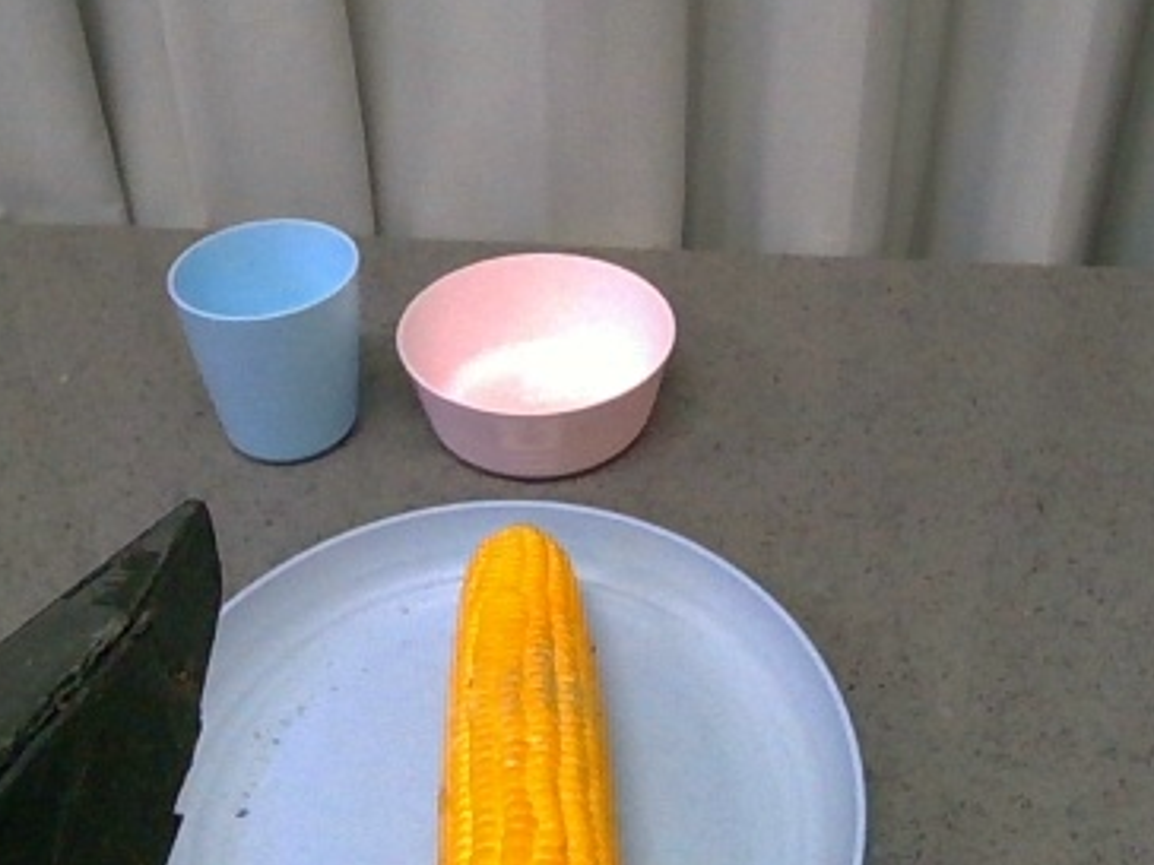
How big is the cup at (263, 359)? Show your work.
Real size ≈ 10.3 cm
Edge pixels: (263, 223), (263, 457)
Size in pixels = 457 - 223 = 234 px
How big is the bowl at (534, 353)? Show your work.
Real size ≈ 11.4 cm
Edge pixels: (407, 365), (664, 365)
Size in pixels = 664 - 407 = 257 px
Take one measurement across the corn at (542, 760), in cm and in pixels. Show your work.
Real size ≈ 4.6 cm
Edge pixels: (445, 760), (607, 760)
Size in pixels = 607 - 445 = 162 px
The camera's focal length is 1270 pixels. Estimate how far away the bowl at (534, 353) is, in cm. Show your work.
Depth = focal length · real size / size in pixels = 1270 · 11.4 / 257 = 56.3 cm
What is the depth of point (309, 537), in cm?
50.8
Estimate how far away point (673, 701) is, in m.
0.42
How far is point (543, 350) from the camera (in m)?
0.61
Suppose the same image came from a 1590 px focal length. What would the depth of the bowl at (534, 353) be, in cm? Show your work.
Depth = focal length · real size / size in pixels = 1590 · 11.4 / 257 = 70.5 cm
